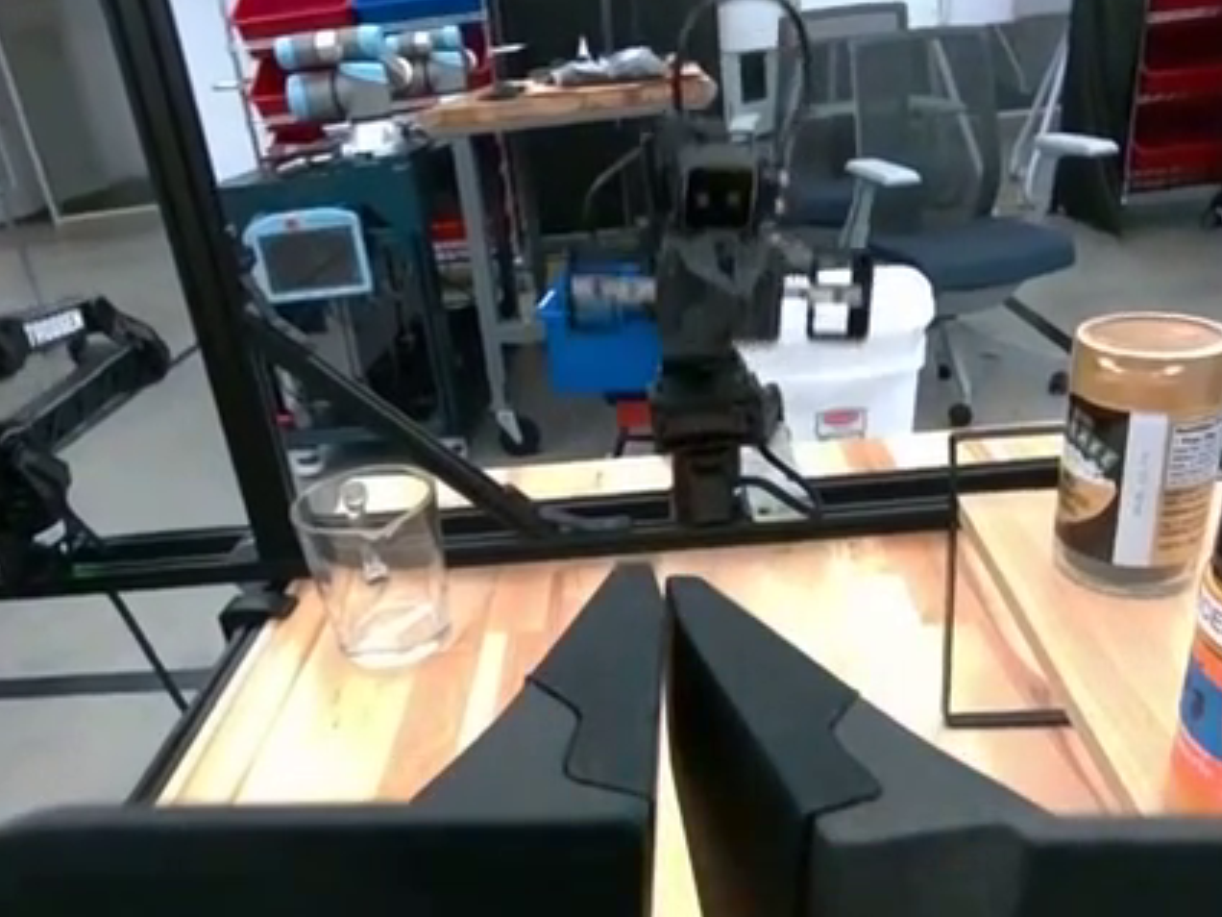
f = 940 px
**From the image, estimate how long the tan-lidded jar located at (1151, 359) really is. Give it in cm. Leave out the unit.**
12.1

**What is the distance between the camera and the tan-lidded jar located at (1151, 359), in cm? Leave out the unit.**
36.6

